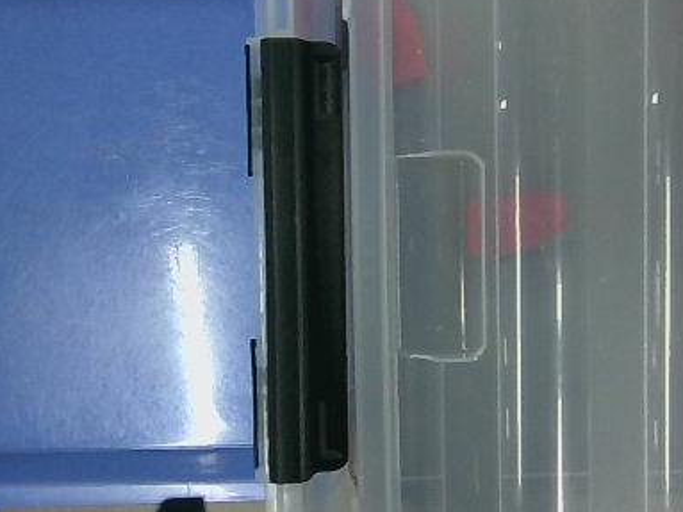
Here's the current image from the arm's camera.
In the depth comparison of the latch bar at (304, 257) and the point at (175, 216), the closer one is the latch bar at (304, 257).
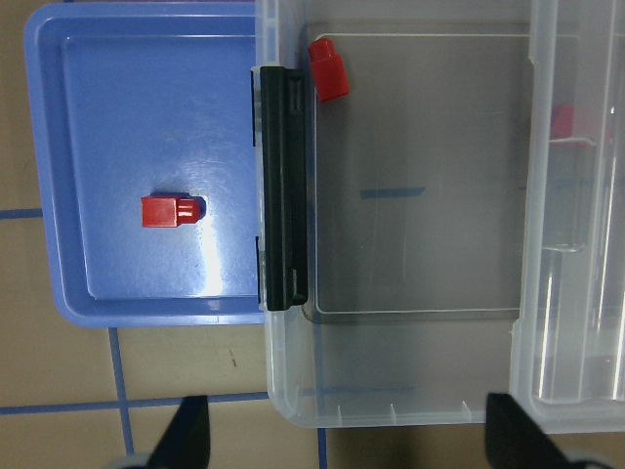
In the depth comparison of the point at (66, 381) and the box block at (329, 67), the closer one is the box block at (329, 67).
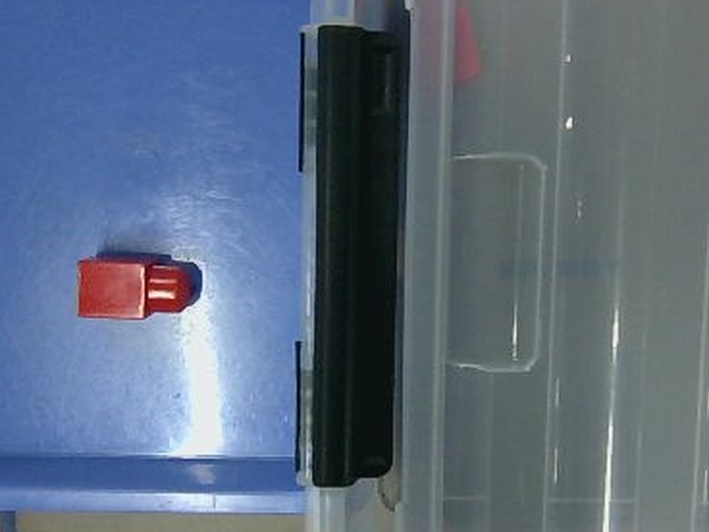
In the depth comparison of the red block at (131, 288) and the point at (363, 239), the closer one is the point at (363, 239).
